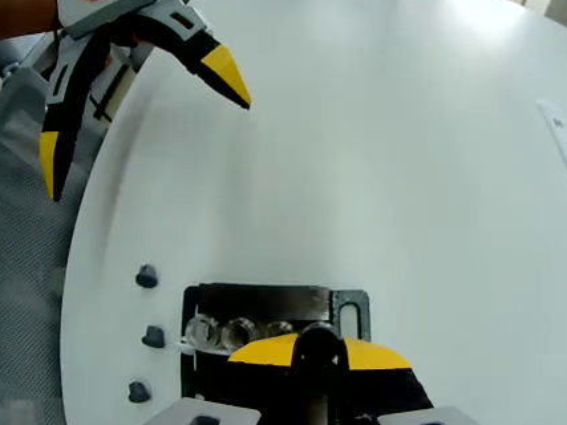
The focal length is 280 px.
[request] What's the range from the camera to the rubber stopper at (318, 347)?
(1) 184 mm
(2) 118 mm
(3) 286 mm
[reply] (2)
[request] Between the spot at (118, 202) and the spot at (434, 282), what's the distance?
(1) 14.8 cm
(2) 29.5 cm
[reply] (2)
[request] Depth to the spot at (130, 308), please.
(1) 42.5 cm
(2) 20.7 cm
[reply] (2)
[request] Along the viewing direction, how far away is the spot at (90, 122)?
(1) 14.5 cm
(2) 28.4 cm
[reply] (2)
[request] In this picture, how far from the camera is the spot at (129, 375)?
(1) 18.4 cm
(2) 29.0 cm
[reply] (1)
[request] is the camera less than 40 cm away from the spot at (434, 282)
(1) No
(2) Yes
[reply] (2)
